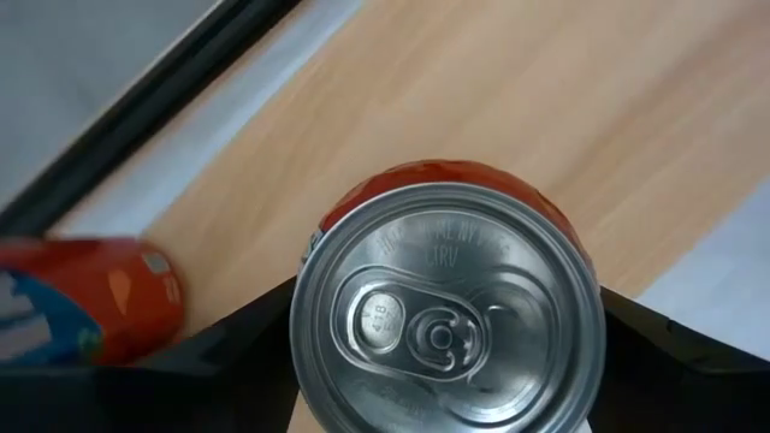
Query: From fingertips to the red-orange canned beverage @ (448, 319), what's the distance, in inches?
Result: 1.4
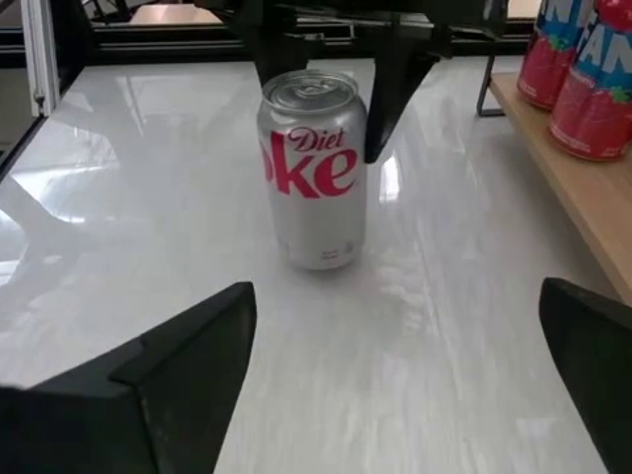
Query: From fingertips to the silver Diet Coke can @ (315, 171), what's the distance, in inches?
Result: 5.8
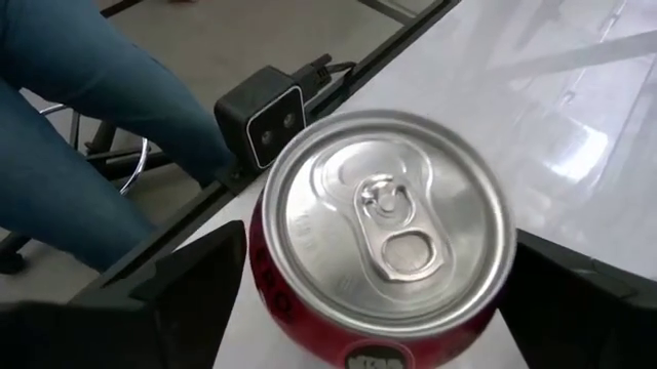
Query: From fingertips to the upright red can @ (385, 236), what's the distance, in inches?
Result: 1.2
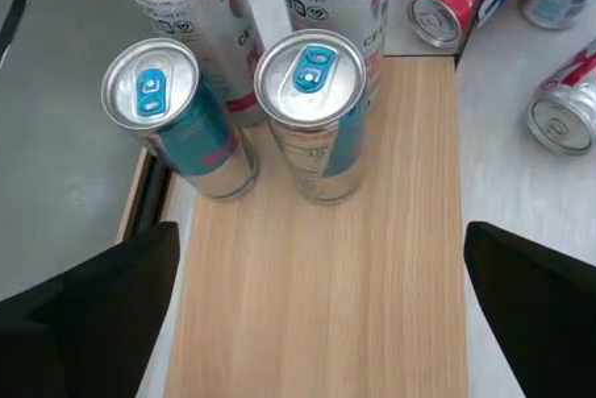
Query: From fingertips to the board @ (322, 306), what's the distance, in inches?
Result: 7.5
